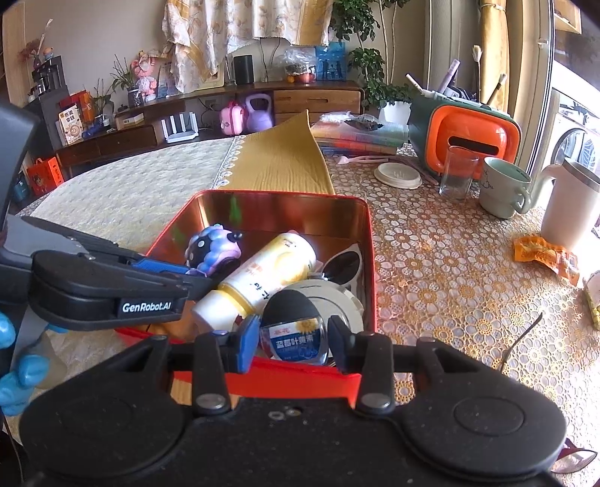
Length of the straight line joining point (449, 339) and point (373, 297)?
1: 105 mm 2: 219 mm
1
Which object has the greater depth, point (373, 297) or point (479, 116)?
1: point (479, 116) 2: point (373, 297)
1
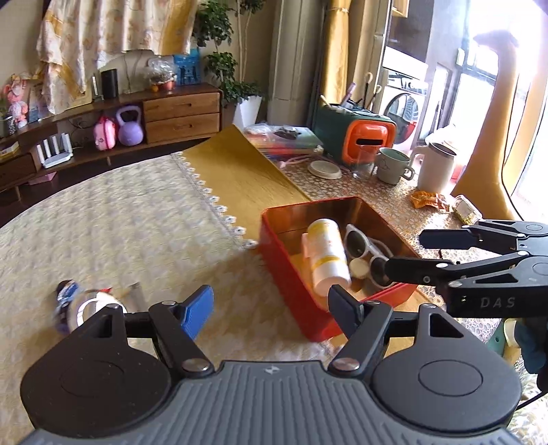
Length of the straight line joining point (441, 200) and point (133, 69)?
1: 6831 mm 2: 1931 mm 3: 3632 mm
2
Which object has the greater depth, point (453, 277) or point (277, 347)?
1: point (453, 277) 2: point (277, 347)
2
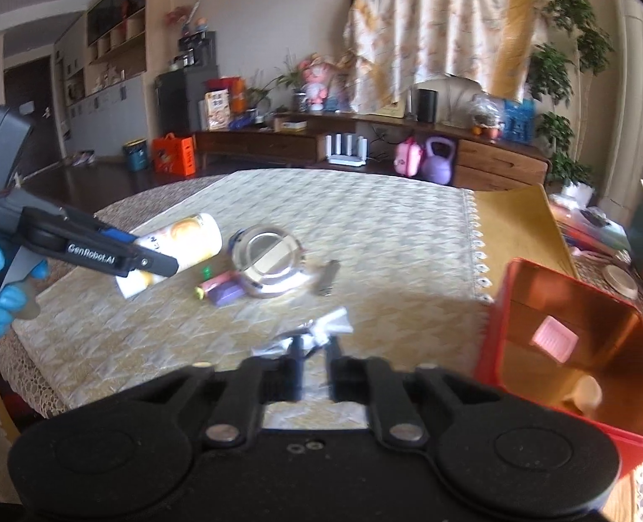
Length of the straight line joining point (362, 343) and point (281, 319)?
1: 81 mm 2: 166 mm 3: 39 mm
1
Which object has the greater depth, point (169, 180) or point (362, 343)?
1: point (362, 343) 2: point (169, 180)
2
